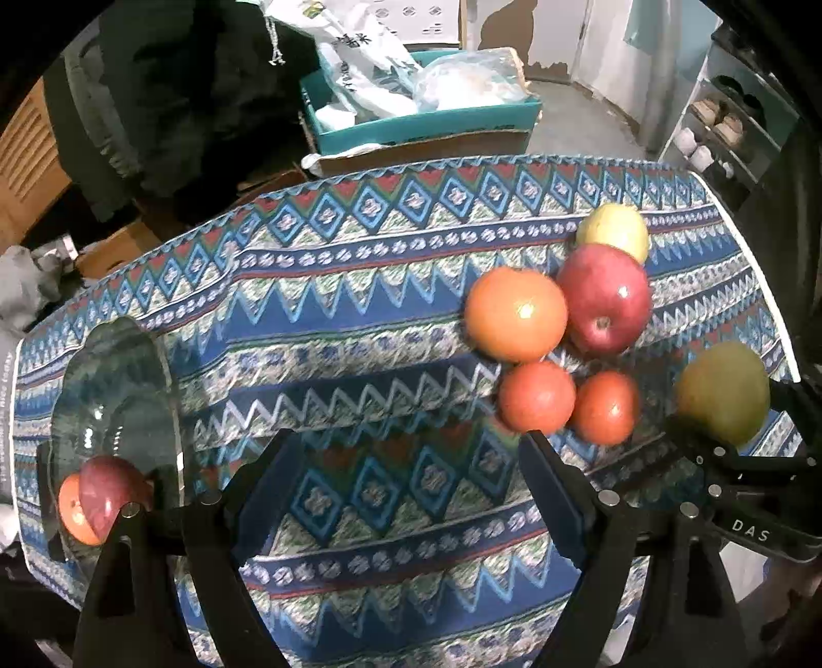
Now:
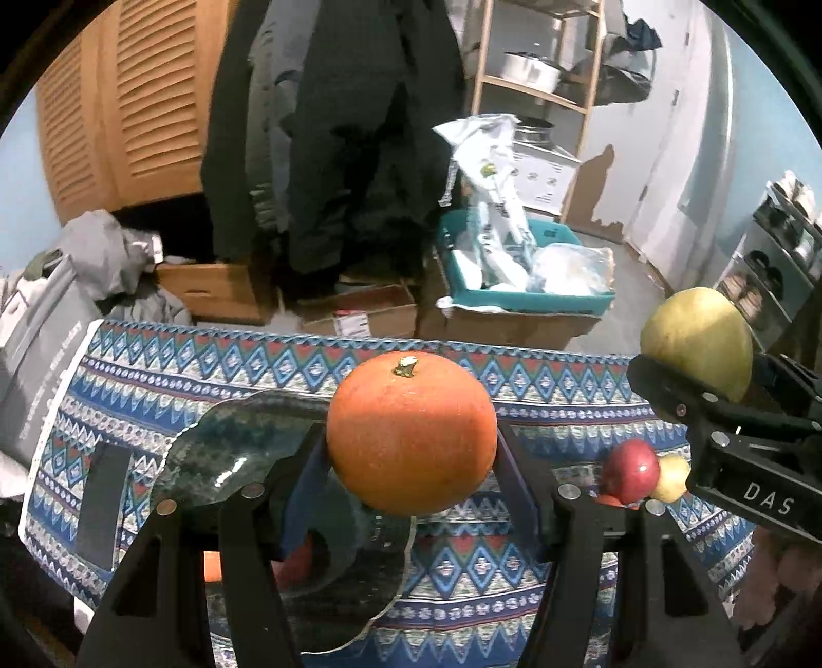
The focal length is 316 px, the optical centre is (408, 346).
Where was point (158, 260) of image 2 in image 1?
[74, 256]
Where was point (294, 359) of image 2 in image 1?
[130, 286]
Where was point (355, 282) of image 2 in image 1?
[253, 185]
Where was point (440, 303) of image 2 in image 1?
[304, 164]
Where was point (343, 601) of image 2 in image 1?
hidden
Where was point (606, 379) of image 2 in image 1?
[526, 183]
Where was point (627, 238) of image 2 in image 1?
[575, 77]
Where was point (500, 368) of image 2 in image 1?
[339, 200]
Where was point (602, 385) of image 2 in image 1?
[520, 190]
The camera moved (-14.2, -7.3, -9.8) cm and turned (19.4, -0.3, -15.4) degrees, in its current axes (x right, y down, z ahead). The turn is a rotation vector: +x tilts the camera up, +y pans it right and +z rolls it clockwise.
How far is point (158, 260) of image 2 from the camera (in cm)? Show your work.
In image 1: (74, 256)
Lens distortion: too large to triangulate
Depth by eye ≈ 66.3 cm
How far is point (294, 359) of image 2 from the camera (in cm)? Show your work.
In image 1: (130, 286)
Lens distortion: too large to triangulate
Depth by eye ≈ 35.0 cm
